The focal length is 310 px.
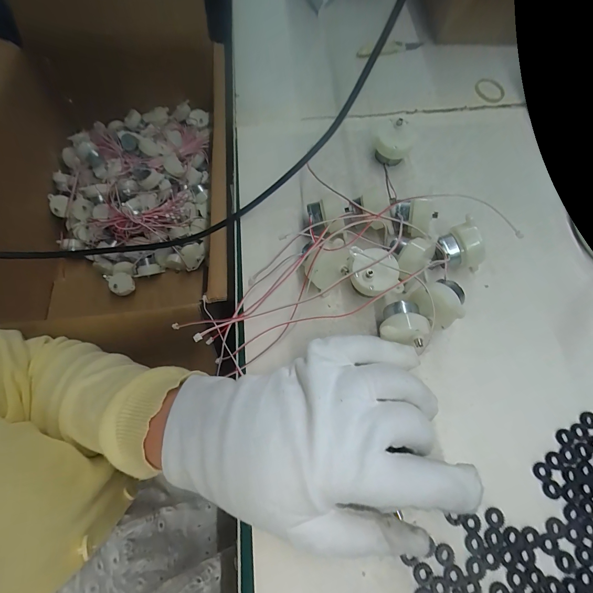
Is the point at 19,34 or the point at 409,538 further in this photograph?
the point at 19,34

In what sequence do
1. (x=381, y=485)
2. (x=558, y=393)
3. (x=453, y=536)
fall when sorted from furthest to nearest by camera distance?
(x=558, y=393) → (x=453, y=536) → (x=381, y=485)

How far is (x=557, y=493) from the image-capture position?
190 millimetres

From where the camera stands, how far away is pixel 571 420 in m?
0.20

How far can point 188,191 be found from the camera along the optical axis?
475 millimetres

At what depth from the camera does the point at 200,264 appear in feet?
1.57

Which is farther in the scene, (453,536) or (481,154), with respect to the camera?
(481,154)

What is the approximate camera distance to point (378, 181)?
27.5 cm

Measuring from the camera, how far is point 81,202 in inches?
18.68

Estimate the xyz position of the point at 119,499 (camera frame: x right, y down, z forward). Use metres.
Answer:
(-0.132, 0.151, 0.233)

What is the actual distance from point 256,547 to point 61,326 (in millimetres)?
246

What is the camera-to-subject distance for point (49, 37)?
430mm

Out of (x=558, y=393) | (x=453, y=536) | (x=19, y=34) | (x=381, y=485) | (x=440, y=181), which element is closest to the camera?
(x=381, y=485)

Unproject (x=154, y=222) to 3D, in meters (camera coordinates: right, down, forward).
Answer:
(-0.200, -0.105, 0.441)

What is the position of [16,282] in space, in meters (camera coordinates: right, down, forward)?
(-0.407, -0.021, 0.455)

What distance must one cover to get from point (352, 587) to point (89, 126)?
68.0 centimetres

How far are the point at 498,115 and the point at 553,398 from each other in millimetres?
258

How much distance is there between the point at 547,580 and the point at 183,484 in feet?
0.69

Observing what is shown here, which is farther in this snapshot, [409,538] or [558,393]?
[558,393]

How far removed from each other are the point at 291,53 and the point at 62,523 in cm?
48.2

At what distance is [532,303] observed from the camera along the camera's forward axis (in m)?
0.24

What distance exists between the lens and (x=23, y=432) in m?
0.20

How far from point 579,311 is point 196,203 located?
46.4 centimetres
